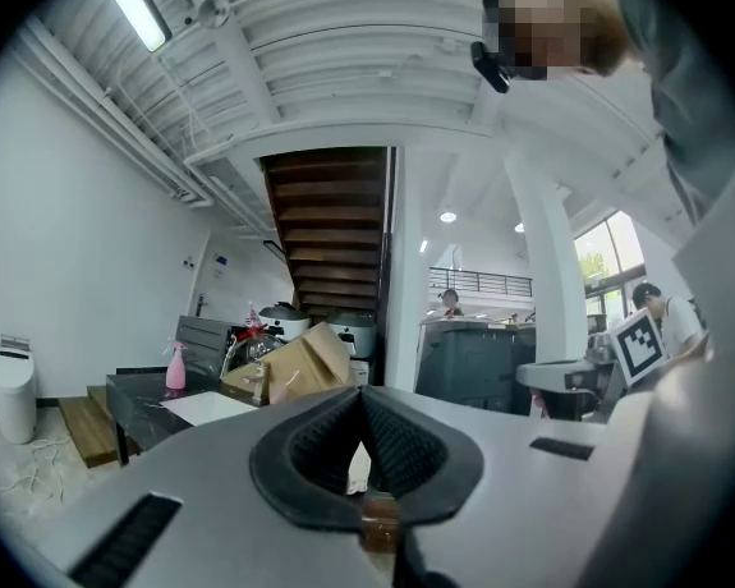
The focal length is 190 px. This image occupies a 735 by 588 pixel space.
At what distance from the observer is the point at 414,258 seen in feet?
3.584

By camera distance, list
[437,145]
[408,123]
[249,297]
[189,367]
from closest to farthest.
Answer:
[189,367] < [408,123] < [437,145] < [249,297]

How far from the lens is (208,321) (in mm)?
992

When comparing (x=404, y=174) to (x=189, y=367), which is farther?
(x=404, y=174)

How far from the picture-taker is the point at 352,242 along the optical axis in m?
2.137

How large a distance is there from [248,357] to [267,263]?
337.2cm

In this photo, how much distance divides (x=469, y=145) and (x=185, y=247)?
3330 millimetres

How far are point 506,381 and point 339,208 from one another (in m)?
2.086

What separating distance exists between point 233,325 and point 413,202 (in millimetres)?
1374

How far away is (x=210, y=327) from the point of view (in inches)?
38.56

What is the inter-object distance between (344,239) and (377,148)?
1006 millimetres

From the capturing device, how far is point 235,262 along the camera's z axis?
9.584 ft

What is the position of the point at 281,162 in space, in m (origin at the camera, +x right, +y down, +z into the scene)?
(-0.846, -1.323, 1.606)

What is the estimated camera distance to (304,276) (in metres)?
2.581

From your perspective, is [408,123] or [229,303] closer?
[408,123]

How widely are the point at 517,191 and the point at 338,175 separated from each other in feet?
5.178

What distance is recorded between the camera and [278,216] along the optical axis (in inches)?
77.84

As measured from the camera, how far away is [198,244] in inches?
83.33

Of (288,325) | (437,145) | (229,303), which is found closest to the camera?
(437,145)

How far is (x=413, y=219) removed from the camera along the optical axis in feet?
3.779

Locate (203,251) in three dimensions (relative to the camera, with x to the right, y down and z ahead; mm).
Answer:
(-2352, -627, 2215)

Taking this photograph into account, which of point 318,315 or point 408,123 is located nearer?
point 408,123

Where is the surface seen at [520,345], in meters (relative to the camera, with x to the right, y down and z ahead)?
(0.961, 0.321, 1.010)
